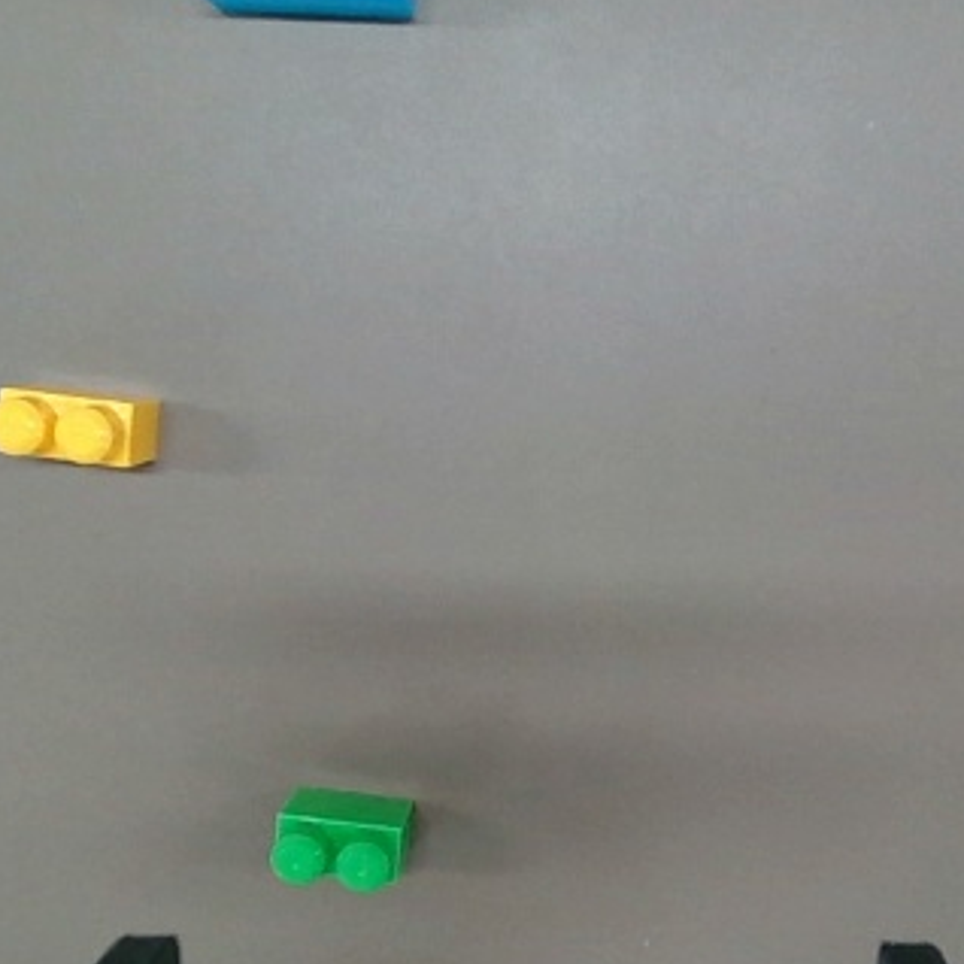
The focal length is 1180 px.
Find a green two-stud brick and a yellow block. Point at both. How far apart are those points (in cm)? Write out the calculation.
Green two-stud brick: pixel (353, 835), depth ≈ 58.8 cm
Yellow block: pixel (59, 425), depth ≈ 54.3 cm
Gap in the image plane ≈ 23.8 cm
Depth gap = 58.8 - 54.3 = 4.5 cm
Straight-line distance = √(gap in the image plane² + depth gap²) = √(23.8² + 4.5²) = 24.2 cm
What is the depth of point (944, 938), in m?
0.647
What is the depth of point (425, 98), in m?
0.569
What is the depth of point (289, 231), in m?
0.578
